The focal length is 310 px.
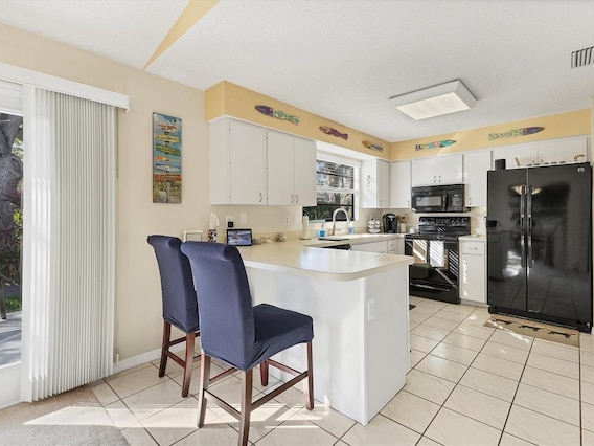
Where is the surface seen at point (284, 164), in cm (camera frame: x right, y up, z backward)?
(-13, 66, -352)

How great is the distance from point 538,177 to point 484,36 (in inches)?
81.7

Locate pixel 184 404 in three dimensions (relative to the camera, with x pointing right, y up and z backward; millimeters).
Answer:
(-748, -1216, -2099)

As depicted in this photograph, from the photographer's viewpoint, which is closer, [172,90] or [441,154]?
[172,90]

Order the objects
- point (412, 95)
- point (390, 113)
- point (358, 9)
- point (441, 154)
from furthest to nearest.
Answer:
point (441, 154) > point (390, 113) > point (412, 95) > point (358, 9)

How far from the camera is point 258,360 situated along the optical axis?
1.65 m

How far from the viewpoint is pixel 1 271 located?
2260 millimetres

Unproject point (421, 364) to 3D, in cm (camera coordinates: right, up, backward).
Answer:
(105, -119, -253)

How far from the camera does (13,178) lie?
7.54ft

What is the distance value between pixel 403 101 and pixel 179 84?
2220 mm

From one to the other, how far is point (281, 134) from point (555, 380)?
3299 millimetres

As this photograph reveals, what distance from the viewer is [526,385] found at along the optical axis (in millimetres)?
2185

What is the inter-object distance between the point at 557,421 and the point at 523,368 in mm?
712

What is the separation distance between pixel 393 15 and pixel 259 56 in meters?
1.06

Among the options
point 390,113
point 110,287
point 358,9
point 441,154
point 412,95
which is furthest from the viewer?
point 441,154

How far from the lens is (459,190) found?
4468mm

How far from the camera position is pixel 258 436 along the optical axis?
5.83 ft

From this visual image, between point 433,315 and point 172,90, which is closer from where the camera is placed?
point 172,90

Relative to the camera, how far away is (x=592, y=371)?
2.37 metres

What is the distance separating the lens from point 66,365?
7.51 ft

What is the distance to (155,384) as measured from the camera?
2.36 metres

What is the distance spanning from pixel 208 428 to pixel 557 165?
412cm

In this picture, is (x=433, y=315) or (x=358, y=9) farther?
(x=433, y=315)
